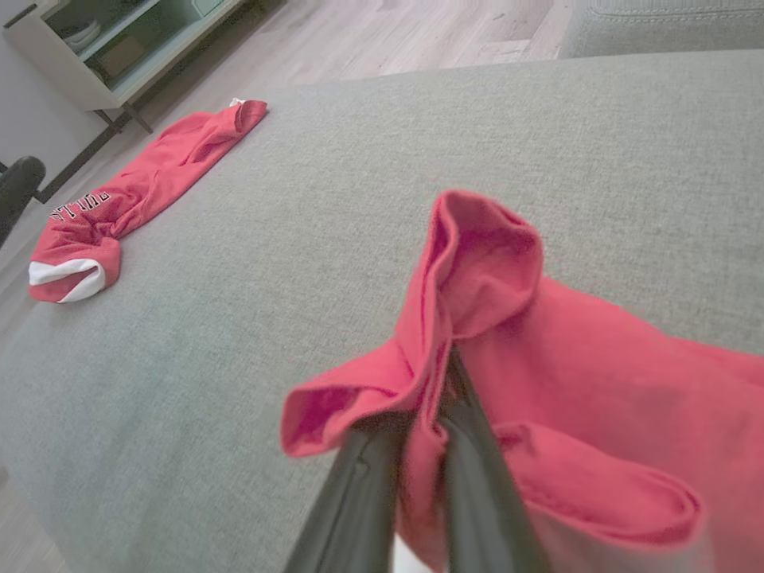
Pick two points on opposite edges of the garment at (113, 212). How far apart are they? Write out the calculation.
Physical span ≈ 26.0 cm
Edges: (36, 298), (204, 113)
Apparent span = √((204 − 36)² + (298 − 113)²) = 250 px
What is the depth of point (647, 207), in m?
0.188
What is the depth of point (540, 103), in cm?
26.9
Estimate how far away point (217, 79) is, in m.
1.722
